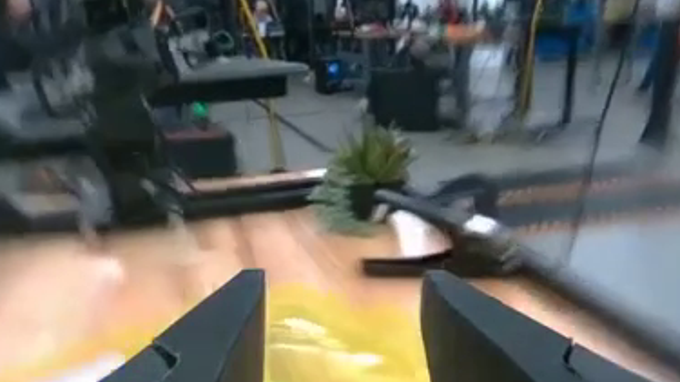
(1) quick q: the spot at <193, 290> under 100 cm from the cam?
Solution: Yep
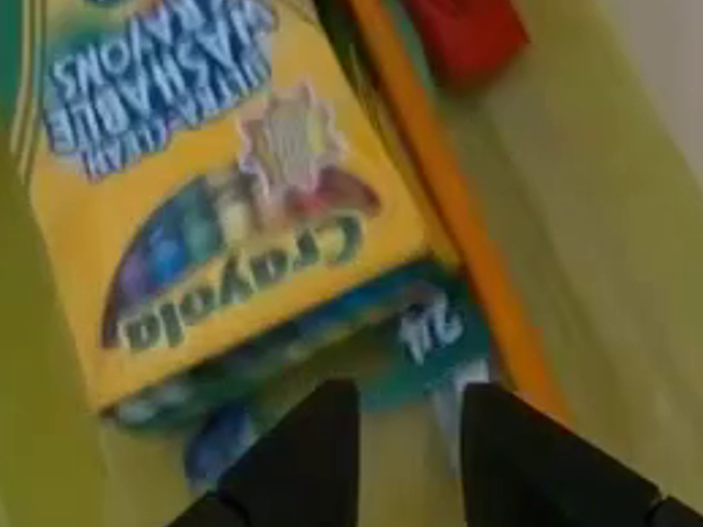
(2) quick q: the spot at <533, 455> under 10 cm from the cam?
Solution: Yep
